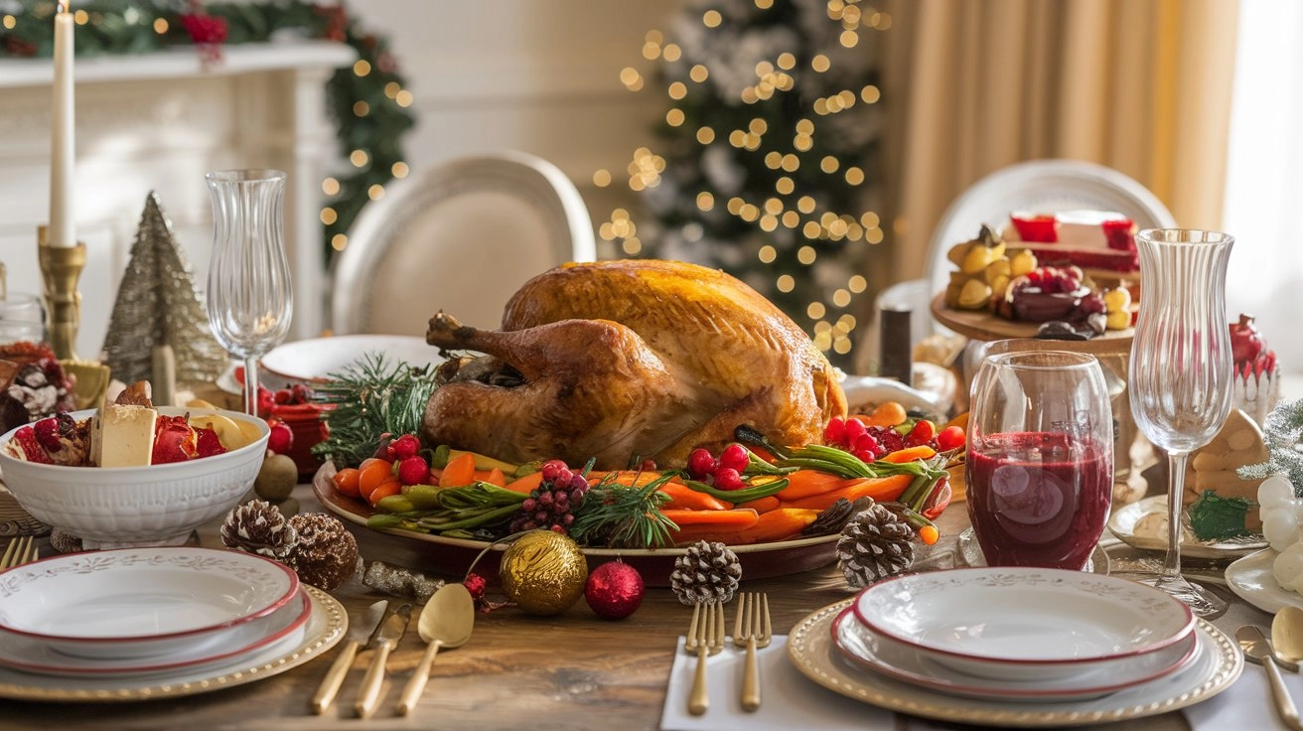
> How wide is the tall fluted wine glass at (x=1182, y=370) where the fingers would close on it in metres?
Around 0.08 metres across.
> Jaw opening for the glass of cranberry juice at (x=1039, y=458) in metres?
I'd put it at 0.11 metres.
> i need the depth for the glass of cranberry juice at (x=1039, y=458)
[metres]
The camera is 1.70 metres from the glass of cranberry juice at (x=1039, y=458).
